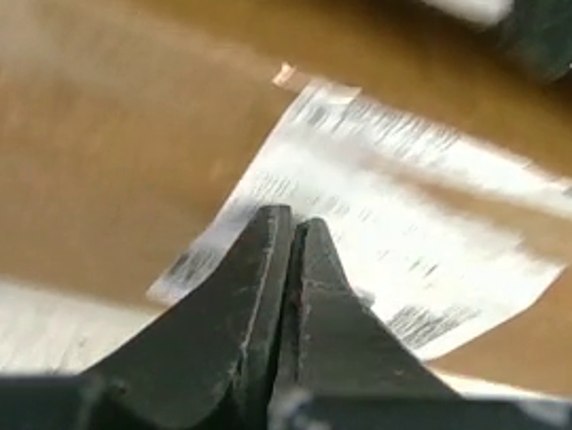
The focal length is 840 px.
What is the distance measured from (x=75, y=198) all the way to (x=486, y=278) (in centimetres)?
8.4

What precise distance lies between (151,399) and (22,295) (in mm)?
157

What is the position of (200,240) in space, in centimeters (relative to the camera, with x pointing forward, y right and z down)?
(14.8, -1.5, 0.4)

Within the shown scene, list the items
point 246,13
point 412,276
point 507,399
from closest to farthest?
point 507,399
point 246,13
point 412,276

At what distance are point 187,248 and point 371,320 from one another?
5.9 centimetres

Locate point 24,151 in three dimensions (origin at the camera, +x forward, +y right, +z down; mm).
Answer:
(126, -39, -10)

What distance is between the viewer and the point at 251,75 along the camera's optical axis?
12.6 centimetres

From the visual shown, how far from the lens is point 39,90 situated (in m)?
0.12

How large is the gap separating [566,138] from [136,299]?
0.290ft

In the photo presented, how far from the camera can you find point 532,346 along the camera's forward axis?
0.635 ft

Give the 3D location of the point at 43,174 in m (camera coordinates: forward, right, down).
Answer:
(0.130, -0.037, -0.006)

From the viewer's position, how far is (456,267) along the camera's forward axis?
0.17 m

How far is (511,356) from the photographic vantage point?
0.20 meters

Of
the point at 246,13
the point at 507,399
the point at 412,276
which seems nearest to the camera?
the point at 507,399

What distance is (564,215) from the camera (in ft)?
0.53

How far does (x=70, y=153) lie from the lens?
12.8 centimetres

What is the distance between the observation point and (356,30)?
141 millimetres

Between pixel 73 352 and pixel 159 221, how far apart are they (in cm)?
9.7

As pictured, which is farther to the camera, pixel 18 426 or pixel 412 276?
pixel 412 276

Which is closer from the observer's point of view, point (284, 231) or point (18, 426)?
point (18, 426)

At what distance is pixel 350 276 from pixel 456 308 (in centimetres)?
2.8

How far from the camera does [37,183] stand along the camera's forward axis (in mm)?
132

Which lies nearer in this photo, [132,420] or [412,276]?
[132,420]
